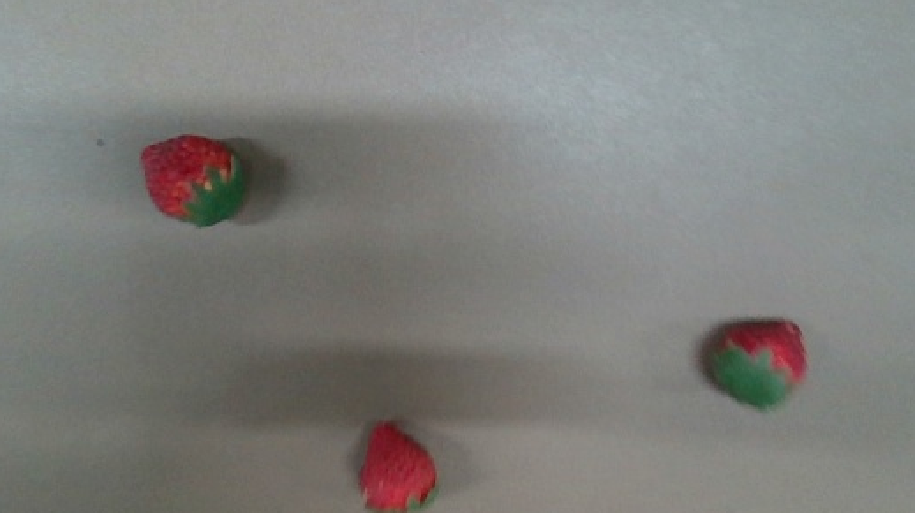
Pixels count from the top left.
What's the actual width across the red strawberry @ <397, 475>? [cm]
Looks like 2.8 centimeters.
